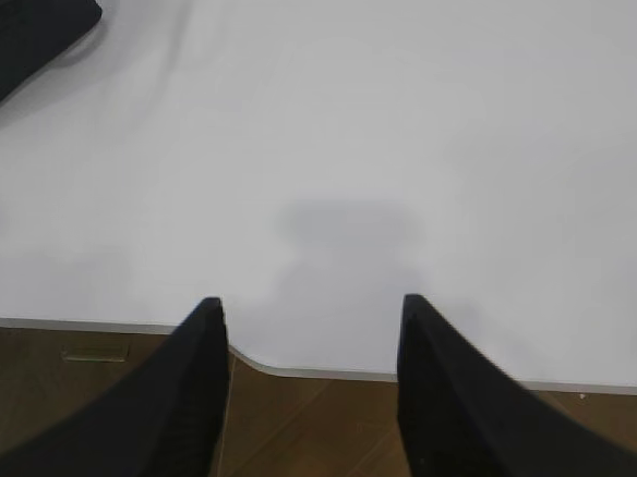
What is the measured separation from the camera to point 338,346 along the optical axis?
35.5 centimetres

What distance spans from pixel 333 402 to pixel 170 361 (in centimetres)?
99.9

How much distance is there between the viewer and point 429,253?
1.289 feet

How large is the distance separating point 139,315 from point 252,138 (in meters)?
0.17

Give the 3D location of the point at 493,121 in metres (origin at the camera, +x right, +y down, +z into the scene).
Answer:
(0.151, -0.102, 0.463)

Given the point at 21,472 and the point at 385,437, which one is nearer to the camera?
the point at 21,472

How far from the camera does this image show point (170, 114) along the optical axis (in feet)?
1.51

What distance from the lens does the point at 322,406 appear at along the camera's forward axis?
1.04 m

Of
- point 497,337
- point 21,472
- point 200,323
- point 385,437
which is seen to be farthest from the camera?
point 385,437

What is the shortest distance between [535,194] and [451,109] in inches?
4.20

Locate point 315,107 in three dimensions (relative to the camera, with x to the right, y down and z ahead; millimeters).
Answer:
(-2, -116, 469)

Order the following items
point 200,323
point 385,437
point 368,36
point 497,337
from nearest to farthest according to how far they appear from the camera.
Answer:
point 200,323, point 497,337, point 368,36, point 385,437

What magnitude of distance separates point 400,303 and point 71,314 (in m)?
0.22

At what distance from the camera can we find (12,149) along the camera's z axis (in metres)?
0.44

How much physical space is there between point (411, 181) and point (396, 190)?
0.051ft

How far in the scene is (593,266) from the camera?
0.39 m

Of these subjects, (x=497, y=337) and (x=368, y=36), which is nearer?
(x=497, y=337)

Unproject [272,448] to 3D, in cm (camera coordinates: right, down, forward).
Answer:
(-8.5, 38.5, 100.1)

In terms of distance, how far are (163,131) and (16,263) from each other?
153 millimetres

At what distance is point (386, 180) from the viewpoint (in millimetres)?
428

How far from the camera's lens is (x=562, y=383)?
13.61 inches

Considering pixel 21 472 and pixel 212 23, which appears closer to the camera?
pixel 21 472

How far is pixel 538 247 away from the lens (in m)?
0.40
